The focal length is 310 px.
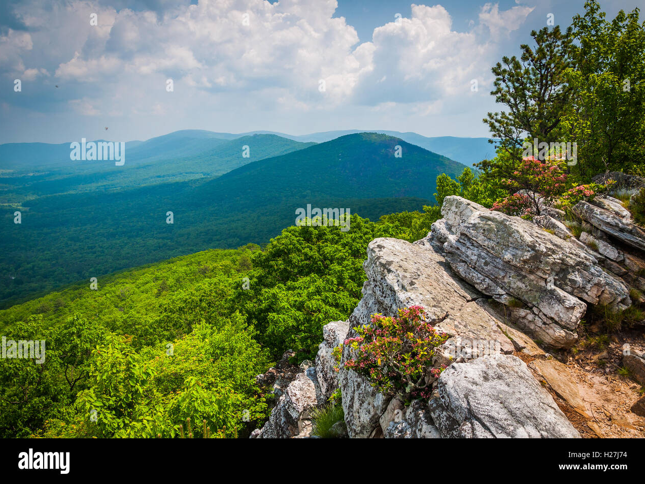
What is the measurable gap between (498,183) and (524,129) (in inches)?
300

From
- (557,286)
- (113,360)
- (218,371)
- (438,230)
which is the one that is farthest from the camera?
(218,371)

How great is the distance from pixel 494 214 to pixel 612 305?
13.6ft

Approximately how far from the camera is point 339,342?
12319 mm

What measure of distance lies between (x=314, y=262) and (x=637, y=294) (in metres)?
18.3

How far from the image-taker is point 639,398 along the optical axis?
663 centimetres

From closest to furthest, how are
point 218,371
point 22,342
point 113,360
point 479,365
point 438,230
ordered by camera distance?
point 479,365 < point 113,360 < point 438,230 < point 218,371 < point 22,342

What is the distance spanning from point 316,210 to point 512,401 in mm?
26348

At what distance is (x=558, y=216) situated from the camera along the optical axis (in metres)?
12.2

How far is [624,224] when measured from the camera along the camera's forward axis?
9.92 metres

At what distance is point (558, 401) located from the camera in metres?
6.76

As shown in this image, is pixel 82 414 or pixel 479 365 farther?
pixel 82 414

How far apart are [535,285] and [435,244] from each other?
4.46 meters

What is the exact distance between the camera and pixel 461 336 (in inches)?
304

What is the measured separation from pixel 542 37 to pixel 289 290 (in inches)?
1030

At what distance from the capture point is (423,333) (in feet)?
24.7

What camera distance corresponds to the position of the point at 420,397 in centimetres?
677

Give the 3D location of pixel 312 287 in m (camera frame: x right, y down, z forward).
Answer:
(-0.66, 3.10, 21.14)

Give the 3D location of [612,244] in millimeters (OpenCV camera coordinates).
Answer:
(9618, 70, 10204)

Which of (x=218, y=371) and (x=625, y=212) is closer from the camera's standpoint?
(x=625, y=212)

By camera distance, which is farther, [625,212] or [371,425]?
[625,212]

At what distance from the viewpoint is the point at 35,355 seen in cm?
2090

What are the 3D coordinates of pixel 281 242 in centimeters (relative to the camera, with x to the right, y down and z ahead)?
(-330, 5, 2505)
